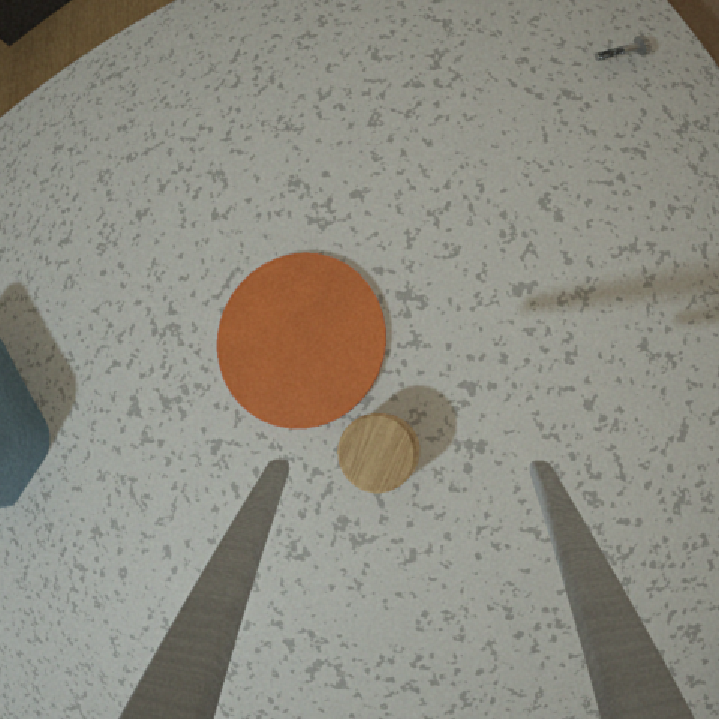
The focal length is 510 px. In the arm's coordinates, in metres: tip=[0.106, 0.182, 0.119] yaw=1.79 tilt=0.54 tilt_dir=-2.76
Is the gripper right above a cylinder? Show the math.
Cylinder: at (378, 453)
Going straight down, the gripper lands at: (428, 449)
Gap right in the image ≈ -0.023 m
Gap up in the image ≈ -0.001 m
Image right, in the arm's axes = (cos(yaw), sin(yaw)) = (cos(1.79), sin(1.79)) = (-0.217, 0.976)
Image up, in the arm's axes = (-sin(yaw), cos(yaw)) = (-0.976, -0.217)
Move = gap right × image right + gap up × image up = -0.023 × (-0.217, 0.976) + (-0.001) × (-0.976, -0.217) = (0.006, -0.022) m
Target = tip + move = (0.106, 0.182) + (0.006, -0.022) = (0.112, 0.160) m
Distance to move = √(0.006² + (-0.022)²) = 0.023 m
Lined up (within 0.02 m)? 0.023 ≥ 0.02, so no
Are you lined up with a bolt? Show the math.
Bolt: at (634, 47)
Going straight down, the gripper lands at: (428, 449)
Gap right in the image ≈ 0.139 m
Gap up in the image ≈ 0.252 m
Image right, in the arm's axes = (cos(yaw), sin(yaw)) = (cos(1.79), sin(1.79)) = (-0.217, 0.976)
Image up, in the arm's axes = (-sin(yaw), cos(yaw)) = (-0.976, -0.217)
Move = gap right × image right + gap up × image up = 0.139 × (-0.217, 0.976) + 0.252 × (-0.976, -0.217) = (-0.276, 0.081) m
Target = tip + move = (0.106, 0.182) + (-0.276, 0.081) = (-0.170, 0.263) m
Distance to move = √((-0.276)² + 0.081²) = 0.288 m
Lined up (within 0.02 m)? 0.288 ≥ 0.02, so no
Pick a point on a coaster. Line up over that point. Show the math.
Coaster: at (301, 340)
Going straight down, the gripper lands at: (428, 449)
Gap right in the image ≈ -0.068 m
Gap up in the image ≈ 0.057 m
Image right, in the arm's axes = (cos(yaw), sin(yaw)) = (cos(1.79), sin(1.79)) = (-0.217, 0.976)
Image up, in the arm's axes = (-sin(yaw), cos(yaw)) = (-0.976, -0.217)
Move = gap right × image right + gap up × image up = -0.068 × (-0.217, 0.976) + 0.057 × (-0.976, -0.217) = (-0.041, -0.079) m
Target = tip + move = (0.106, 0.182) + (-0.041, -0.079) = (0.065, 0.103) m
Distance to move = √((-0.041)² + (-0.079)²) = 0.089 m
Lined up before the move (within 0.02 m)? 0.089 ≥ 0.02, so no
